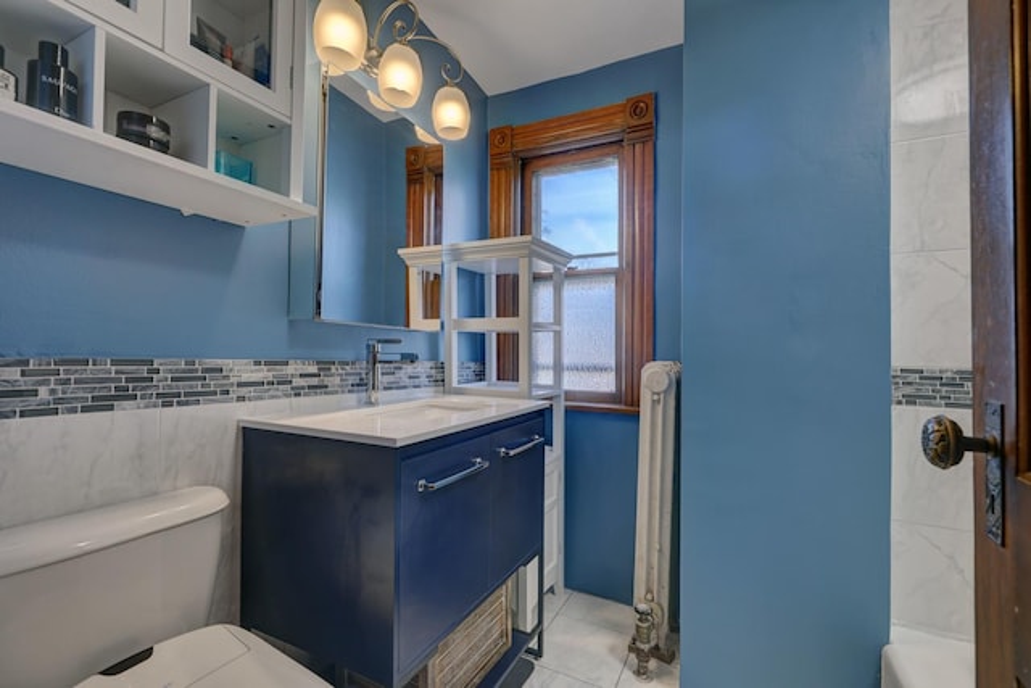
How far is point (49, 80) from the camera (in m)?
0.696
